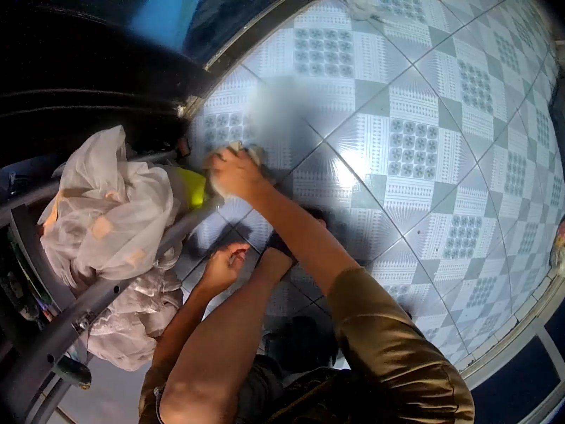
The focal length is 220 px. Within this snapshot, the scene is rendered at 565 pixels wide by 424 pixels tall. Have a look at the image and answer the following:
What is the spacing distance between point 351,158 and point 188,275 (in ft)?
1.85

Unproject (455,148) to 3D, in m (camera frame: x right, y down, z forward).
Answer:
(0.434, -0.165, 0.404)

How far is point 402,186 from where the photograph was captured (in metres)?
0.46

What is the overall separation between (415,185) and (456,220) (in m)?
0.18

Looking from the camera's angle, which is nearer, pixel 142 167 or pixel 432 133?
pixel 142 167

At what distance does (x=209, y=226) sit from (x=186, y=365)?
1.284 ft

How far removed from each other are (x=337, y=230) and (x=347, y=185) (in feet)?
0.37

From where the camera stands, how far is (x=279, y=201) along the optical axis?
1.227ft

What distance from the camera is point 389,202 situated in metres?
0.48

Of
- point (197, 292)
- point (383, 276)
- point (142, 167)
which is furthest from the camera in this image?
point (383, 276)

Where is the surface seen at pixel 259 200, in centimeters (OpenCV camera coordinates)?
(-4.2, -2.2, 39.5)

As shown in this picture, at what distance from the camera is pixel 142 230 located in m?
0.19

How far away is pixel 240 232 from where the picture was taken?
0.56 m

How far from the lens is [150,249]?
0.21 m

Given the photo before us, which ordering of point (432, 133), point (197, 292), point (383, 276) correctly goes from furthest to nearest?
point (383, 276) → point (432, 133) → point (197, 292)

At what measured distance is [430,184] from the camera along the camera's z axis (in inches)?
17.51

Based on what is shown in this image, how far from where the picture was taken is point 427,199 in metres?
0.46

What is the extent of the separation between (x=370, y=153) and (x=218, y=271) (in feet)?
1.32

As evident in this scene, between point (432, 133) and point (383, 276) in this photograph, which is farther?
point (383, 276)

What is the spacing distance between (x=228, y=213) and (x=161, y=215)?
333mm

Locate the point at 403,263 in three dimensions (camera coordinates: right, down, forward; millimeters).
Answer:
(331, 139, 516)

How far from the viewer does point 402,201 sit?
46.8 centimetres

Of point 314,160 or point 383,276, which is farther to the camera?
point 383,276
